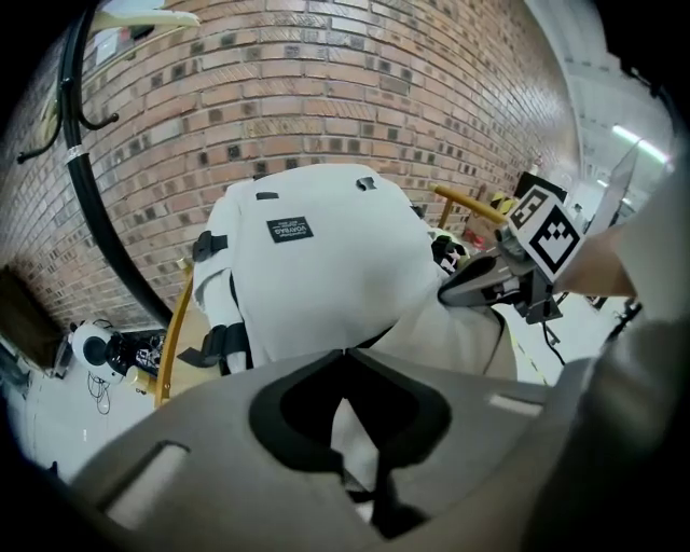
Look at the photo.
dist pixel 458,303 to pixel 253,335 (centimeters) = 24.7
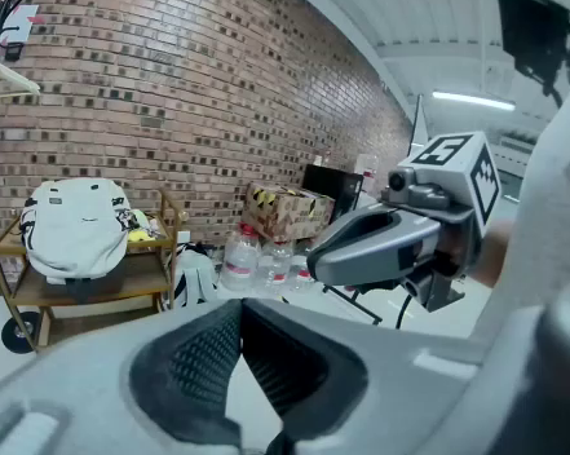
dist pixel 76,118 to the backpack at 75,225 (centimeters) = 65.4
